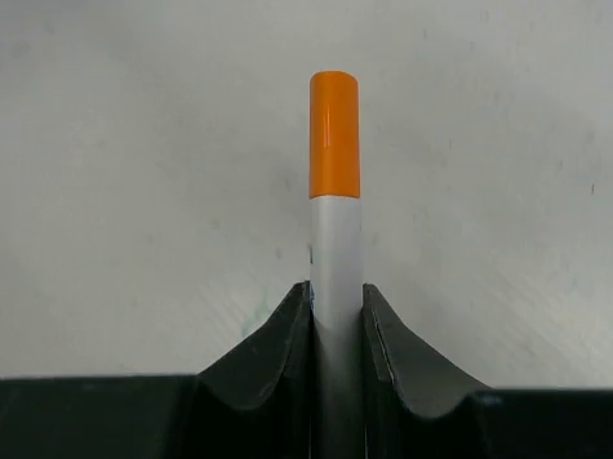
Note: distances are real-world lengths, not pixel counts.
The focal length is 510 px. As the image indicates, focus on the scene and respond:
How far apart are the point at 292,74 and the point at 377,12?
5.7cm

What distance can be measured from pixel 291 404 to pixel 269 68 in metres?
0.235

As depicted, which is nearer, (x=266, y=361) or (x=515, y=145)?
(x=266, y=361)

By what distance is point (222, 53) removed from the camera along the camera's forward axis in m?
0.289

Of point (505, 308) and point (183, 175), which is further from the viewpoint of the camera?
point (183, 175)

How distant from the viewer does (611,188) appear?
21.4 centimetres

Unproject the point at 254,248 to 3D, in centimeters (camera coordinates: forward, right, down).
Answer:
(25.5, -2.5, 0.9)

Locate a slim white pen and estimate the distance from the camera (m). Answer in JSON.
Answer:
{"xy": [336, 239], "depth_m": 0.115}

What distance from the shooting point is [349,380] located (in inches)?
4.31

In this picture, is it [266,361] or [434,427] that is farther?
[266,361]

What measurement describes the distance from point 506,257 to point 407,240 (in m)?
0.045

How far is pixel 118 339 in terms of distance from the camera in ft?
0.865

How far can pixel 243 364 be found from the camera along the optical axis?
88 millimetres

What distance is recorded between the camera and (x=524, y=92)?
0.772 ft

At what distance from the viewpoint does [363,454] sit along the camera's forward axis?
0.344 feet

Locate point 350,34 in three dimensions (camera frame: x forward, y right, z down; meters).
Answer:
(0.269, 0.024, -0.105)

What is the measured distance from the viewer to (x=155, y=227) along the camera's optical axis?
0.897 feet

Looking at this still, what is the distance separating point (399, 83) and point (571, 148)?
0.089 metres
